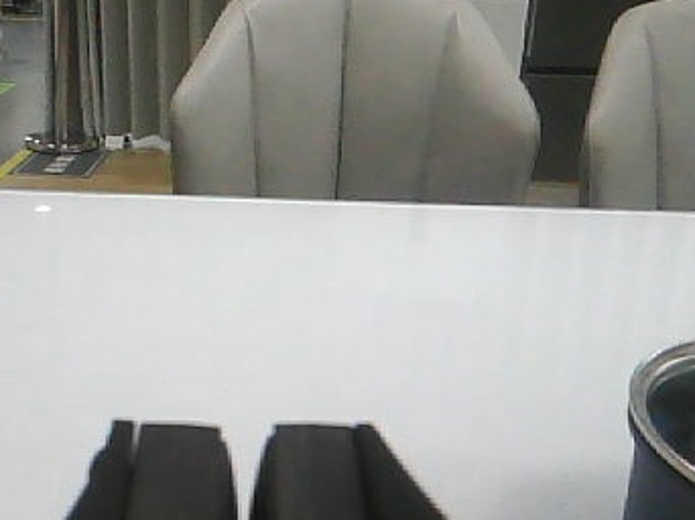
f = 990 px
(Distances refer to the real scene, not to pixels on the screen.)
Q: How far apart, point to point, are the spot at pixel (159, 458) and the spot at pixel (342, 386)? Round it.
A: 49 centimetres
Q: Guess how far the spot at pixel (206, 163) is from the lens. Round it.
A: 130 centimetres
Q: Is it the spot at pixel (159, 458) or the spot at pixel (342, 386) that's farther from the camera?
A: The spot at pixel (342, 386)
